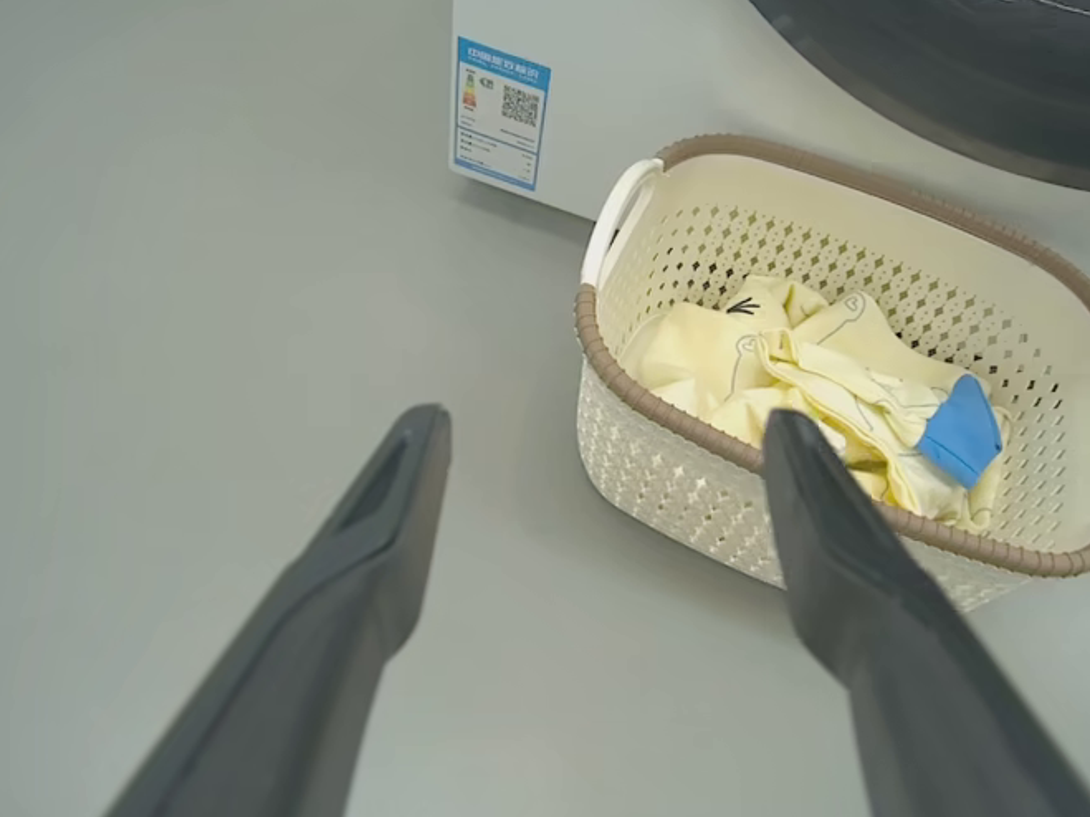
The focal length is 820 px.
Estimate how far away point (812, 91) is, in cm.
47.2
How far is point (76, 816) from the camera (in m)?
0.353
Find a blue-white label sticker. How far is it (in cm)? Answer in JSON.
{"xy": [500, 83], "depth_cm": 54.1}
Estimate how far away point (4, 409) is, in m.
0.466
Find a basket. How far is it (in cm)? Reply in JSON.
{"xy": [743, 207], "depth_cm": 52.6}
